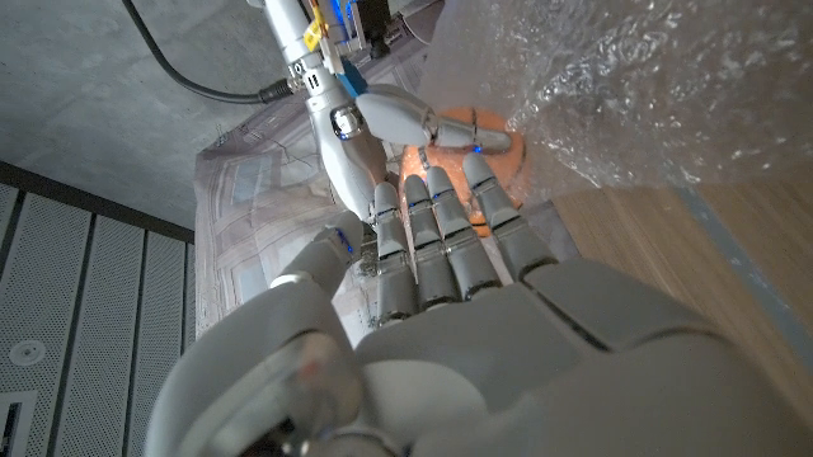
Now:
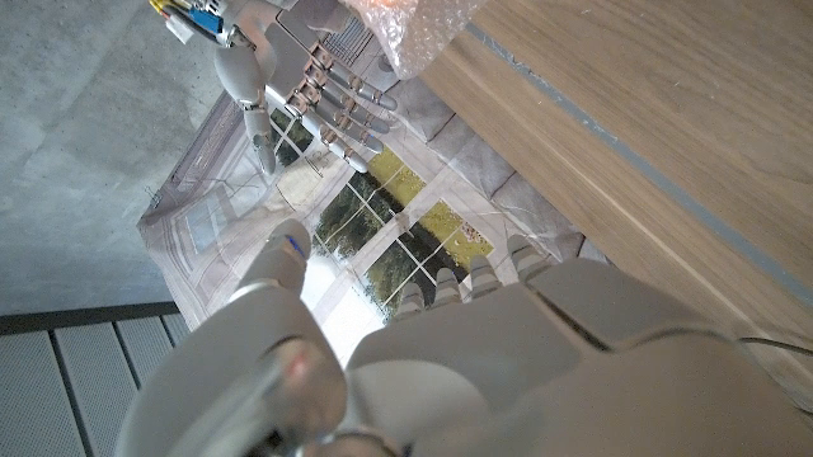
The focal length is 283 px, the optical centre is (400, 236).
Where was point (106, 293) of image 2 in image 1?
[151, 202]
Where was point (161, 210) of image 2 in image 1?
[222, 150]
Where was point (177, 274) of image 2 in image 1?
[206, 215]
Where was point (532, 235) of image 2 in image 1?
hidden
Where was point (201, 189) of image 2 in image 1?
[262, 147]
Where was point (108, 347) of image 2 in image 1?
[132, 250]
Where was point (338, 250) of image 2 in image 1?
[359, 264]
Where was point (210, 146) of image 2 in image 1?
[285, 112]
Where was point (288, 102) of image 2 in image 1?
moved
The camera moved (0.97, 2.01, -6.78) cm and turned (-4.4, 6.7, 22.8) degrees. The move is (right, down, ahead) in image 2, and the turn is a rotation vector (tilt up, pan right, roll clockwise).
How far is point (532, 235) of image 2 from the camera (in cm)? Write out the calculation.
Same point in image 1: hidden, so can't triangulate
Estimated depth ≈ 53.1 cm
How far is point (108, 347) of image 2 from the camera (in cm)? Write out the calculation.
Same point in image 1: (132, 250)
Lens distortion: small, but non-square pixels can throw off triangulation
Estimated depth ≈ 121.3 cm
